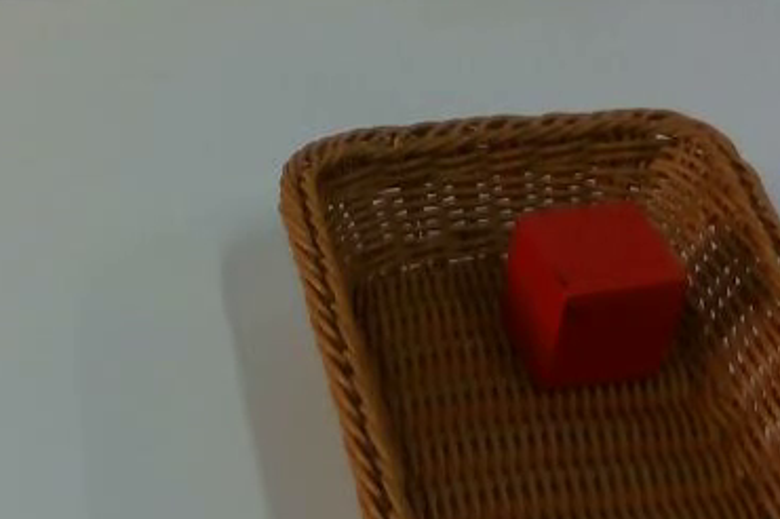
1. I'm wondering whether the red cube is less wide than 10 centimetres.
yes
